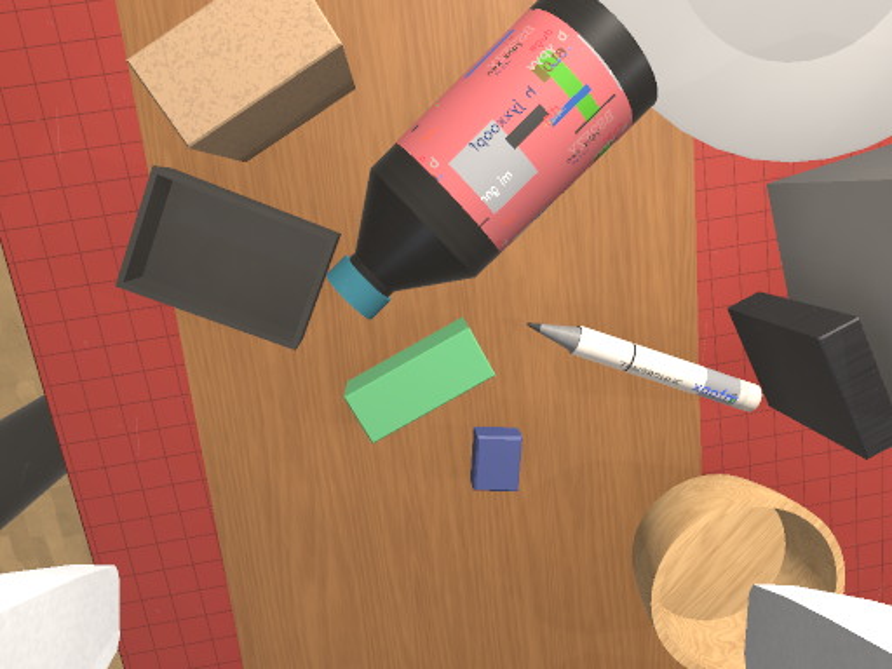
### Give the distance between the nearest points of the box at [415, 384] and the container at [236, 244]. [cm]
3.3

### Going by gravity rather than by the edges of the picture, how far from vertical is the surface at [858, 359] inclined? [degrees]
90

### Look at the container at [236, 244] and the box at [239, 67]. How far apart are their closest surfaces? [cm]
1.6

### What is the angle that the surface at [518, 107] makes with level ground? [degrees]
15

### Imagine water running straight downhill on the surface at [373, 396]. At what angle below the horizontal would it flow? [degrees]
1

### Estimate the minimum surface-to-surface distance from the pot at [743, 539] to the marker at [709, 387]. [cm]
3.9

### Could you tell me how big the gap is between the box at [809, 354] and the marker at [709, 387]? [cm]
0.5

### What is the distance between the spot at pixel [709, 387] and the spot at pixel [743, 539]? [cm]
10.3

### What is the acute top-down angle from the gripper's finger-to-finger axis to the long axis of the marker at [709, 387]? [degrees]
17

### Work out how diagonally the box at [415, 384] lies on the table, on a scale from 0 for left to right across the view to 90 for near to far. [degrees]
29

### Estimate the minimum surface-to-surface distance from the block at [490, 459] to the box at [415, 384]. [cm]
2.9

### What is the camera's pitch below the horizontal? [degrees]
77

